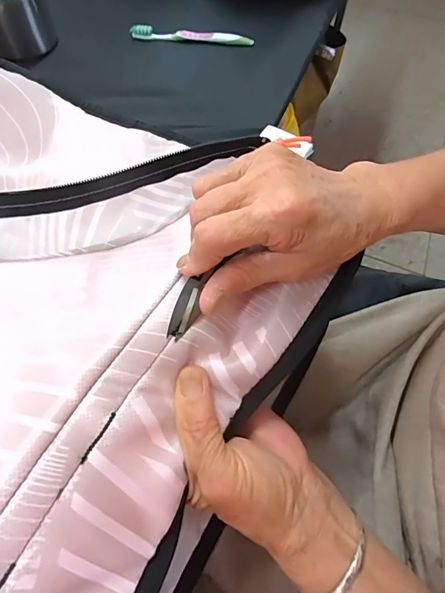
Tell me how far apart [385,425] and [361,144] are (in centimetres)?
142.4

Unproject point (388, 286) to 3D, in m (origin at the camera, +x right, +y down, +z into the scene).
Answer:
(0.192, -0.015, 0.459)

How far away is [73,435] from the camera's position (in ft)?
0.688

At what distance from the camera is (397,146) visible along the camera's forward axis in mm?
1555

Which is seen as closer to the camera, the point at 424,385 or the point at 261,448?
the point at 261,448

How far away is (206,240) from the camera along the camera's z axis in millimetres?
201

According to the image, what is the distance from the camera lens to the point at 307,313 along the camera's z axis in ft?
0.830

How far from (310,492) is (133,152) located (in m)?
0.290

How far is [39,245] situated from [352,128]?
154.5 cm

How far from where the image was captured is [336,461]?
1.370 ft

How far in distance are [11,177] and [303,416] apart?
371mm

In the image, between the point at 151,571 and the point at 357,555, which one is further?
the point at 357,555

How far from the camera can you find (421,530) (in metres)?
0.326

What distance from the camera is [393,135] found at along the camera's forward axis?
61.12 inches

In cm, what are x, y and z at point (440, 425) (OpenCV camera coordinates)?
(13.5, 7.6, 25.9)

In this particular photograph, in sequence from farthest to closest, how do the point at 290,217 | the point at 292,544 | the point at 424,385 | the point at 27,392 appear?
1. the point at 424,385
2. the point at 292,544
3. the point at 27,392
4. the point at 290,217

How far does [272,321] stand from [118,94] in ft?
1.346

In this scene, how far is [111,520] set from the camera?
0.216m

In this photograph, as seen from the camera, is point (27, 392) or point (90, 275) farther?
point (90, 275)

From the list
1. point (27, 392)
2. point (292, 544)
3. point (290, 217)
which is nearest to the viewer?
point (290, 217)

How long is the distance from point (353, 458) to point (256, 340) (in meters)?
0.225

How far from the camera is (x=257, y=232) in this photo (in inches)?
7.80

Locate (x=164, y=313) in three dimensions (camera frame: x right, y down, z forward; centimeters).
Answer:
(-3.3, 0.8, 23.3)
